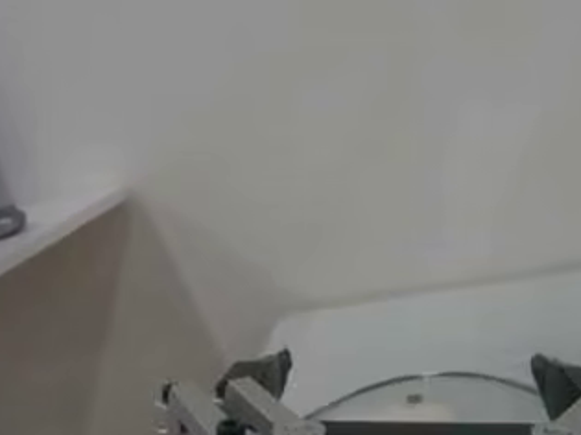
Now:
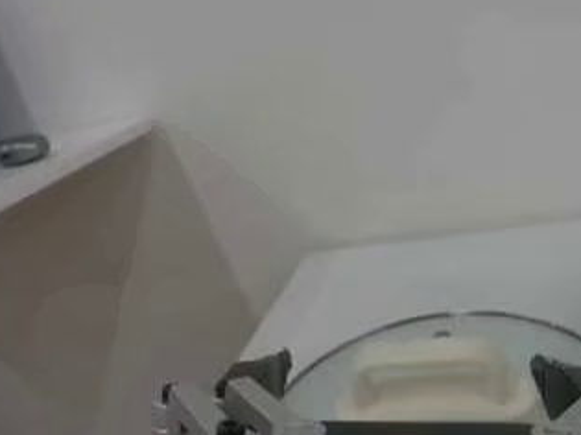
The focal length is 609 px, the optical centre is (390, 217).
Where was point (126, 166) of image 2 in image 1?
[103, 234]
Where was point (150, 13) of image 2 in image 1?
[126, 87]
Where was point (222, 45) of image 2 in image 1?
[196, 115]
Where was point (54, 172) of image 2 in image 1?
[31, 246]
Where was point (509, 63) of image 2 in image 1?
[473, 127]
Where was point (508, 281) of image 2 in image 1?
[479, 340]
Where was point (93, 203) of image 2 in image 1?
[70, 271]
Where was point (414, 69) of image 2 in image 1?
[382, 134]
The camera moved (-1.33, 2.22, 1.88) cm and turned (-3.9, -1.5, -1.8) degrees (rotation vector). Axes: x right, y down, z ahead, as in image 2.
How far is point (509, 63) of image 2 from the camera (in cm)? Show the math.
In image 1: (473, 127)
Lens distortion: small
Corrected for the turn = (473, 127) rotated by (3.9, 1.5, 1.8) degrees = (494, 87)
Disparity in y = 87 - 63 = 24 px
Pixels from centre = 87 - 217 = -130 px
Depth = (focal length × move down - pixels from centre × move ahead) / disparity = (609 × 2.22 - (-130) × 1.88) / 24 = (1351.98 - (-244.4)) / 24 = 1596.38 / 24 = 66.5 cm
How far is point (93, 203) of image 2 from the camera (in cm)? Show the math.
In image 1: (70, 271)
Lens distortion: small
Corrected for the turn = (70, 271) rotated by (3.9, 1.5, 1.8) degrees = (90, 219)
Disparity in y = 219 - 203 = 16 px
Pixels from centre = 219 - 217 = 2 px
Depth = (focal length × move down - pixels from centre × move ahead) / disparity = (609 × 2.22 - 2 × 1.88) / 16 = (1351.98 - 3.76) / 16 = 1348.22 / 16 = 84.3 cm
